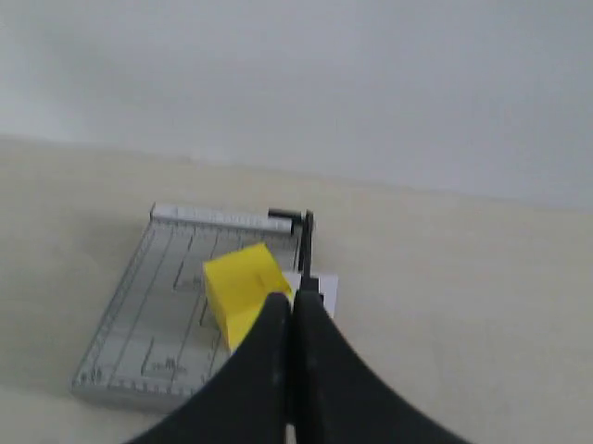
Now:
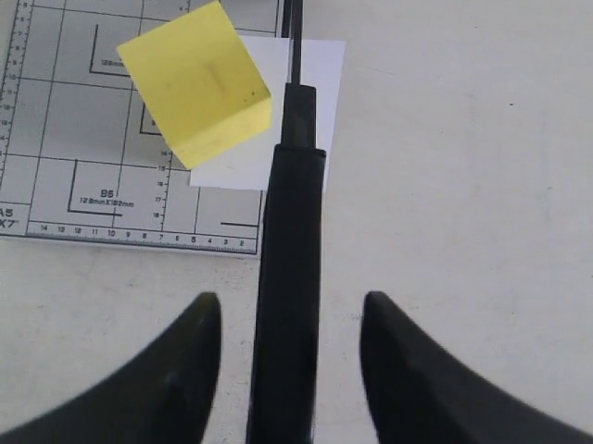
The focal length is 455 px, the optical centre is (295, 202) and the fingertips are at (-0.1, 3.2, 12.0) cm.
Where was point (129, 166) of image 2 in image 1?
[189, 344]
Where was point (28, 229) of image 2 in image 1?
[110, 383]
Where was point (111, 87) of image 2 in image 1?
[185, 297]
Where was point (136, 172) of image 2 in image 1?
[193, 349]
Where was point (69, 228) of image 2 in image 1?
[138, 384]
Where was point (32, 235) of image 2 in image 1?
[112, 387]
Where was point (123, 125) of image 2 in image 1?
[189, 319]
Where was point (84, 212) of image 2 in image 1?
[152, 374]
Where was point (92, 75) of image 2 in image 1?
[174, 291]
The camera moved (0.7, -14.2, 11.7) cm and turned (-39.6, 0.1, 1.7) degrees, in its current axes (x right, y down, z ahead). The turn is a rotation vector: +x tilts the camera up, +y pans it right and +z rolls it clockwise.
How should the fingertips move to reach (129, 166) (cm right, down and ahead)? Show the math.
Same point in image 1: (189, 344)
Lens distortion: small
With the camera's turn undone = (189, 344) rotated by (39.6, -0.1, -1.7) degrees = (184, 19)
Parallax in y = 19 - 166 = -147 px
Pixels from centre = 19 - 202 = -183 px
Depth = (focal length · move down - pixels from centre · move ahead) / parallax = (455 · (-14.2) - (-183) · 11.7) / (-147) = (-6461 - (-2141.1)) / (-147) = -4319.9 / (-147) = 29.4 cm
Right of the camera = (x - centre x) · depth / focal length = (129 - 295) · 29.4 / 455 = -10.7 cm
Down from the camera = (y - centre y) · depth / focal length = (166 - 202) · 29.4 / 455 = -2.3 cm
Offset = (right, down, depth) - fingertips = (-10.7, -2.3, 29.4) - (-0.1, 3.2, 12.0) = (-10.6, -5.5, 17.4) cm
Between the fingers? no
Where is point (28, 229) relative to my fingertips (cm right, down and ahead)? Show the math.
Same point in image 1: (110, 383)
Lens distortion: small
With the camera's turn undone = (110, 383) rotated by (39.6, -0.1, -1.7) degrees = (115, 60)
Parallax in y = 60 - 229 = -169 px
Pixels from centre = 60 - 202 = -142 px
Depth = (focal length · move down - pixels from centre · move ahead) / parallax = (455 · (-14.2) - (-142) · 11.7) / (-169) = (-6461 - (-1661.4)) / (-169) = -4799.6 / (-169) = 28.4 cm
Right of the camera ≈ -16.5 cm
Down from the camera ≈ 1.7 cm
Offset = (right, down, depth) - fingertips = (-16.5, 1.7, 28.4) - (-0.1, 3.2, 12.0) = (-16.4, -1.5, 16.4) cm
Between the fingers? no
